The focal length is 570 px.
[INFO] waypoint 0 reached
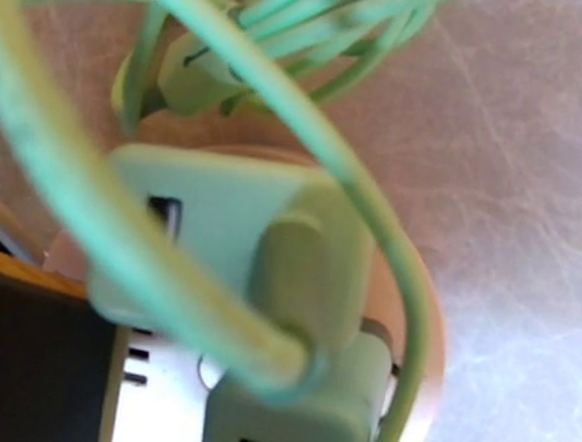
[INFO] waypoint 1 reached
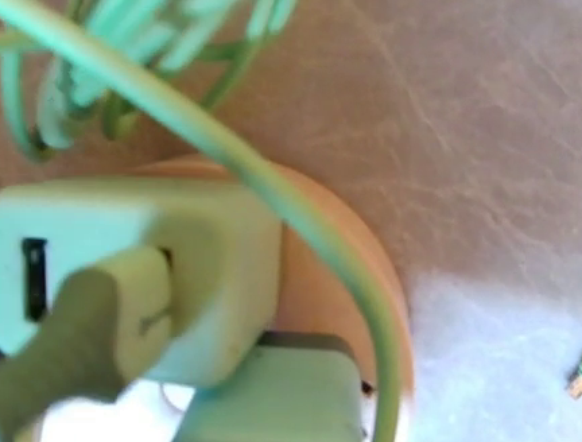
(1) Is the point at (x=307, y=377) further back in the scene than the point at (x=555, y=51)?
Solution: No.
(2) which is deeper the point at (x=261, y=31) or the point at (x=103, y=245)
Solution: The farther one is the point at (x=261, y=31).
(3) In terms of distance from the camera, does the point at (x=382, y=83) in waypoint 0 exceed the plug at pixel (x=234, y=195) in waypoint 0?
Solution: Yes.
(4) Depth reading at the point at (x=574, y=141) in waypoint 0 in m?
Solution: It's about 0.146 m away.
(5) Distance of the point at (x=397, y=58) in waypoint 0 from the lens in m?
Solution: Approximately 0.144 m.
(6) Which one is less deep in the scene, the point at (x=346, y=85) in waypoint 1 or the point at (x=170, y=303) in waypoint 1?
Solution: That would be the point at (x=170, y=303) in waypoint 1.
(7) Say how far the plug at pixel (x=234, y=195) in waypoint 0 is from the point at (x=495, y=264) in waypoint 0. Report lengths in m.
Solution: They're about 0.100 m apart.
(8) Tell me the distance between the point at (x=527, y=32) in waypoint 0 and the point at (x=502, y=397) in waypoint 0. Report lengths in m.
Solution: Close to 0.106 m.
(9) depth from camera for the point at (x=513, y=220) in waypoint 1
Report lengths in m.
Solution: It's roughly 0.136 m from the lens.
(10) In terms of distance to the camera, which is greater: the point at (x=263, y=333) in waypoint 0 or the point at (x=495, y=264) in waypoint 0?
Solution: Probably the point at (x=495, y=264) in waypoint 0.
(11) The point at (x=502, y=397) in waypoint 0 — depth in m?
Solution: About 0.157 m.
